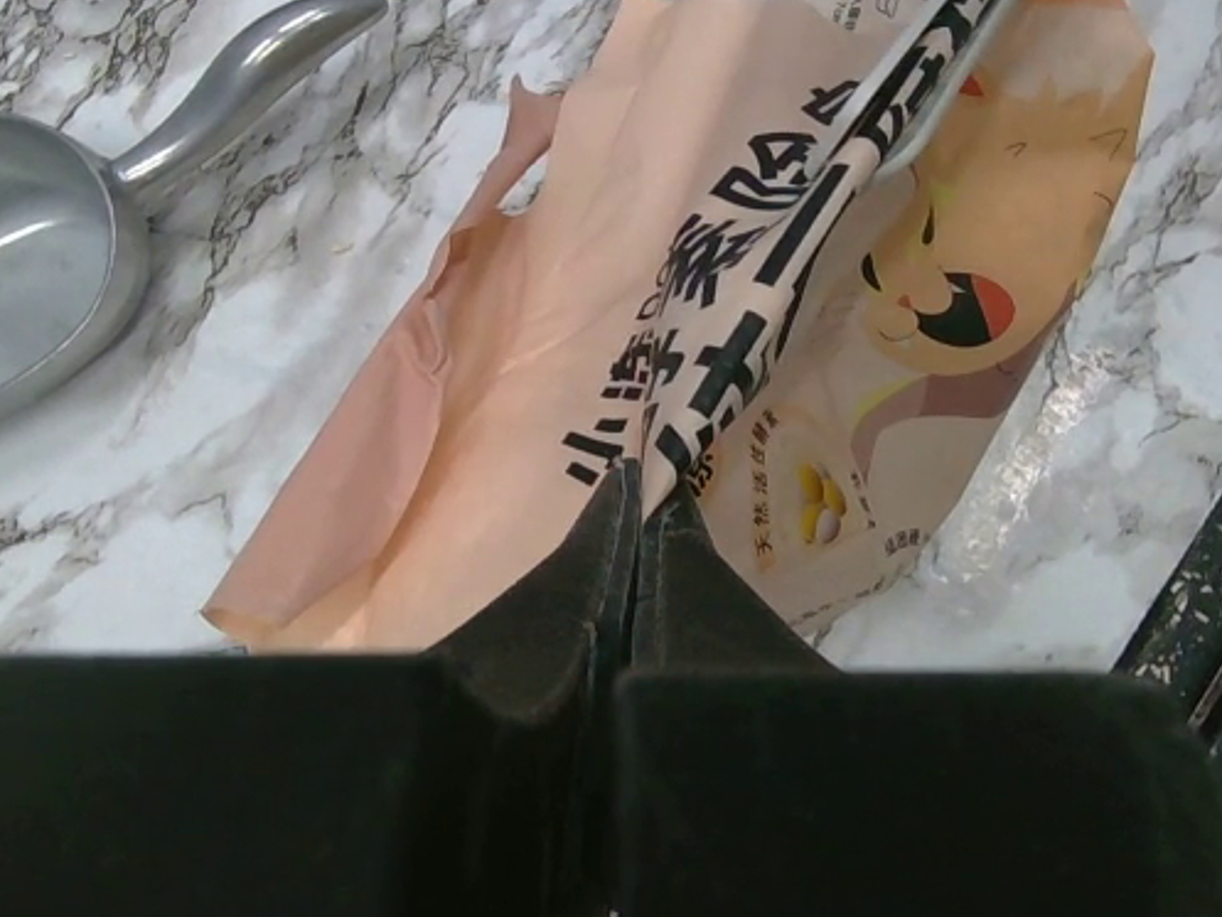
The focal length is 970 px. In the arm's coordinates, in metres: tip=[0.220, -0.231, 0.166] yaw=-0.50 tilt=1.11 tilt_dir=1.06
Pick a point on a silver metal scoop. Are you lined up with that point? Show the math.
Silver metal scoop: pixel (20, 227)
Going straight down, the gripper lands at: (661, 549)
Gap right in the image ≈ -0.208 m
Gap up in the image ≈ 0.101 m
Image right, in the arm's axes = (cos(yaw), sin(yaw)) = (cos(-0.50), sin(-0.50)) = (0.878, -0.479)
Image up, in the arm's axes = (-sin(yaw), cos(yaw)) = (0.479, 0.878)
Move = gap right × image right + gap up × image up = -0.208 × (0.878, -0.479) + 0.101 × (0.479, 0.878) = (-0.134, 0.188) m
Goal = tip + move = (0.220, -0.231) + (-0.134, 0.188) = (0.086, -0.043) m
Length of the move = √((-0.134)² + 0.188²) = 0.231 m
Lined up (within 0.02 m)? 0.231 ≥ 0.02, so no
